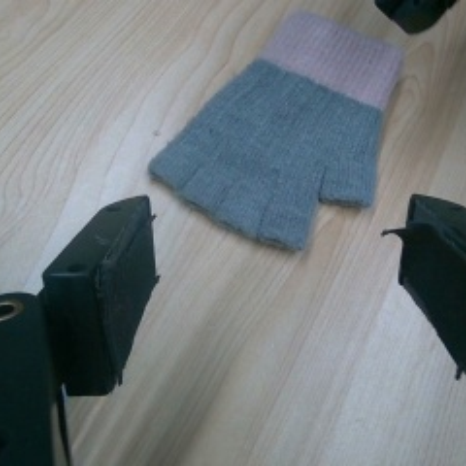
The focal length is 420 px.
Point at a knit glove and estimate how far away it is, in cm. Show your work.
Position in the image: (274, 150)
Edge pixels: (237, 76), (369, 202)
Size in the image = sqrt((369 - 237)**2 + (202 - 76)**2) = 182 px
Real size ~ 10.9 cm
Distance from the camera = focal length * real size / size in the image = 420 * 10.9 / 182 = 25.2 cm
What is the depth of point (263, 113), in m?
0.245
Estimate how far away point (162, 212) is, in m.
0.221
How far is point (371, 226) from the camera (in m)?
0.230
